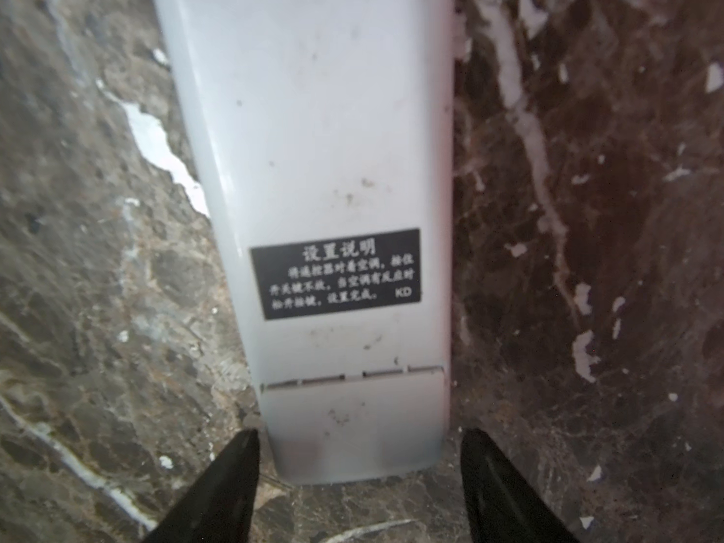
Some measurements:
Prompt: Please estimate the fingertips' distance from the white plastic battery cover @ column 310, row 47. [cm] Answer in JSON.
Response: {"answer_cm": 9.3}

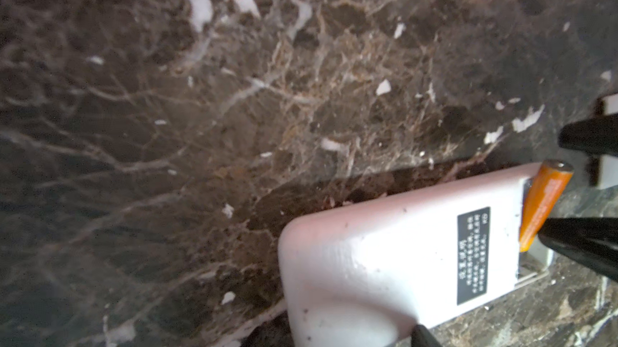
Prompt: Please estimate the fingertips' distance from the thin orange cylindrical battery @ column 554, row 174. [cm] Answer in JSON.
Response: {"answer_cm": 10.7}

